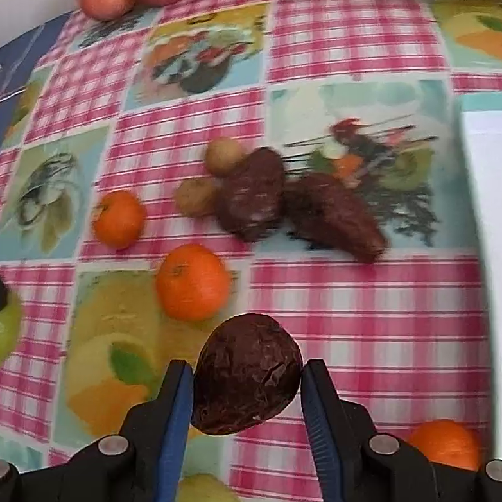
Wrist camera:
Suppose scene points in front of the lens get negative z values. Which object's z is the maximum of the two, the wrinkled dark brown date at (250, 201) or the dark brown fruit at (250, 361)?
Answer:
The dark brown fruit.
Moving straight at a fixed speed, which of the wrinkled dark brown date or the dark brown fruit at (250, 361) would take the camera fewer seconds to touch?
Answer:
The dark brown fruit.
